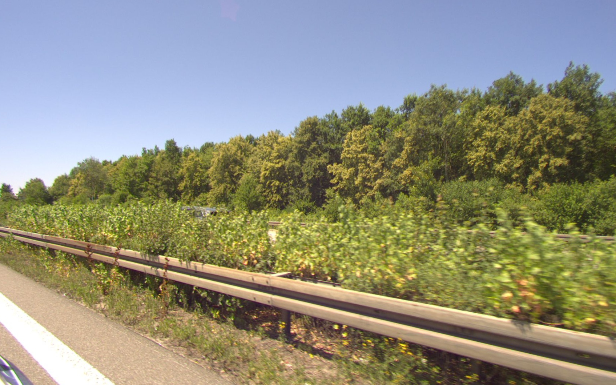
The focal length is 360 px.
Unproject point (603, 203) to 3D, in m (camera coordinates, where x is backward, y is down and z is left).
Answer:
(-19.00, 0.56, -15.35)

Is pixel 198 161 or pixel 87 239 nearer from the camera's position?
pixel 87 239

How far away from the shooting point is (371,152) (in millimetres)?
42882

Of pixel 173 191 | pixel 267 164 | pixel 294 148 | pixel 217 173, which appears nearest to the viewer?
pixel 294 148

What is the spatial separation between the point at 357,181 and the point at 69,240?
39464 mm

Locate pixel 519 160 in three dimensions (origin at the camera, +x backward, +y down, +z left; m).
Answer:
(-33.24, -2.86, -19.17)

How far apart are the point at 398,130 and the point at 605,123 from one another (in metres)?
21.4

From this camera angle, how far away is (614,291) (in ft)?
6.41

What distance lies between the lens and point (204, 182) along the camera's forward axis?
71713 mm

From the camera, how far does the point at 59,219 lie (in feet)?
28.1

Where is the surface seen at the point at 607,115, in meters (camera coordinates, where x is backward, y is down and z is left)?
(-37.92, -7.75, -30.87)

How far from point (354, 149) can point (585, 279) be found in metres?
42.3

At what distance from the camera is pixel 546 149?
103 ft

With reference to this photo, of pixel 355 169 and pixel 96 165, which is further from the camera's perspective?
pixel 96 165

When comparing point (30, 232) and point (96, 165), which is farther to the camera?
point (96, 165)

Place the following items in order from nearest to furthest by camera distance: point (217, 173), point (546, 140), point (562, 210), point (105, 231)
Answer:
point (105, 231) → point (562, 210) → point (546, 140) → point (217, 173)

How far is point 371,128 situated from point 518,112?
55.6 ft

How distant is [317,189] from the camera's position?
49.2 meters

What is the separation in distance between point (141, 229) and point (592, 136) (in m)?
37.9

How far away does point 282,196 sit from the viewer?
51.5 metres

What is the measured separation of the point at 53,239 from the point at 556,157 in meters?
35.9

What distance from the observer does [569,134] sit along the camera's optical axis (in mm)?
32826

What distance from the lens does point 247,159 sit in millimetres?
58916
